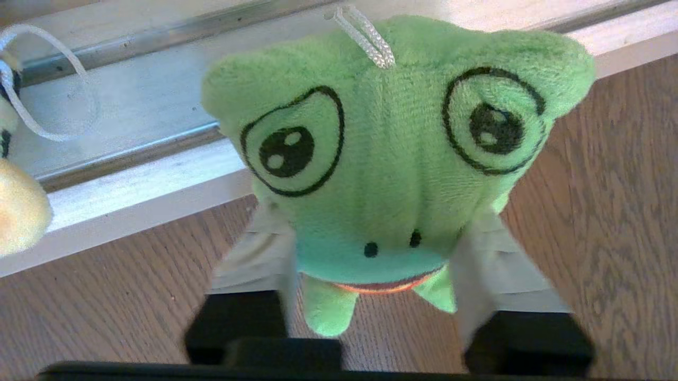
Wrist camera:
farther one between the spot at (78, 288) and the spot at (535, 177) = the spot at (535, 177)
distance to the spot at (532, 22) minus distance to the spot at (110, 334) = -3.9 cm
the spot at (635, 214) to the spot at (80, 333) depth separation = 9.2 cm
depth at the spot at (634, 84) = 27.5 cm
